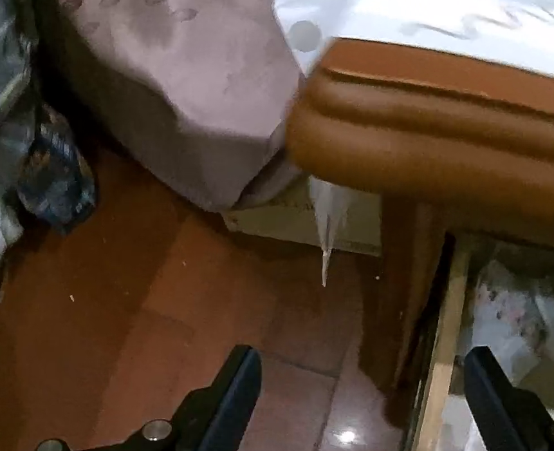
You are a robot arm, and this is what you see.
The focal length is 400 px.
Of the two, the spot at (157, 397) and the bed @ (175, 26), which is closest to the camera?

the bed @ (175, 26)

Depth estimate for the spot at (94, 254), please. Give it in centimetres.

71.7 cm

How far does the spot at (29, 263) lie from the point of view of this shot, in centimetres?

75.3 cm

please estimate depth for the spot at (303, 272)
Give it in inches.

23.7 in

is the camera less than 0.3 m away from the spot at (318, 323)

no

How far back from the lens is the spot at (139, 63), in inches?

18.7 in

